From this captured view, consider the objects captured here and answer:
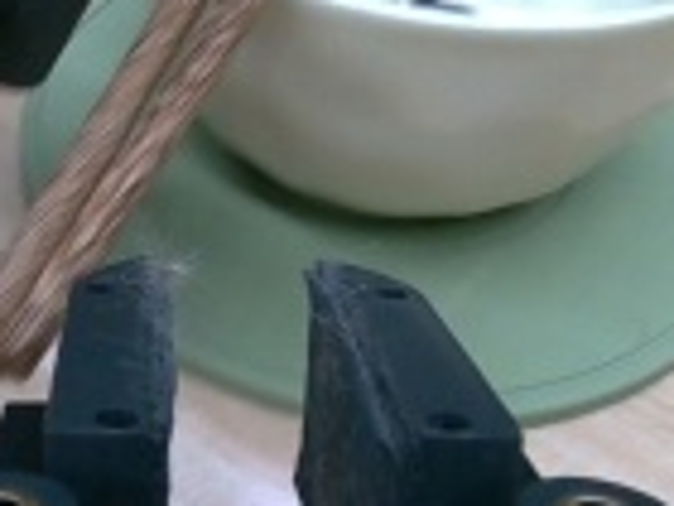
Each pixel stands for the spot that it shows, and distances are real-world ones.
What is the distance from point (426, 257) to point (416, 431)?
142mm

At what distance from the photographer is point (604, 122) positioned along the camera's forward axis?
0.185 metres

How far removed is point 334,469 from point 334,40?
88 millimetres

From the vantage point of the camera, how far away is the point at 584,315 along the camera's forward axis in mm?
213

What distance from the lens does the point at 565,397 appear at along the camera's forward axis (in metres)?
0.199

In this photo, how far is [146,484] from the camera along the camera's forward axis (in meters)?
0.074

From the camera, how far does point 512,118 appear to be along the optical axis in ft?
0.578

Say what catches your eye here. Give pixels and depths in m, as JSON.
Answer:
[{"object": "green coaster", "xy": [584, 277], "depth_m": 0.219}]

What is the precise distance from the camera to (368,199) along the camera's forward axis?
0.204 metres

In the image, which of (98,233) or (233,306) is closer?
(98,233)

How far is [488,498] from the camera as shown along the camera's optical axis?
0.254ft

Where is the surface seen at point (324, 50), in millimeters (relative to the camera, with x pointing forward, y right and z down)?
(166, -3, -31)

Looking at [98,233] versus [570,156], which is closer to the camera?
[98,233]

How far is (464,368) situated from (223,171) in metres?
0.146

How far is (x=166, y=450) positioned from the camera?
75 millimetres

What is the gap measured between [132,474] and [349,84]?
10.8 centimetres

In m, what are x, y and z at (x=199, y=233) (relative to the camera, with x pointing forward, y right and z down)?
(0.212, -0.028, -0.004)
